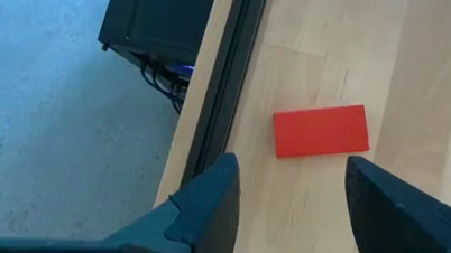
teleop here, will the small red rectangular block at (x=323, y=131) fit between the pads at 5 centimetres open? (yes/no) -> Yes.
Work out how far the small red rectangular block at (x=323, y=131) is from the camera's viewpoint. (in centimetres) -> 23.7
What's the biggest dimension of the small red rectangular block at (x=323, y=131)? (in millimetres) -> 59
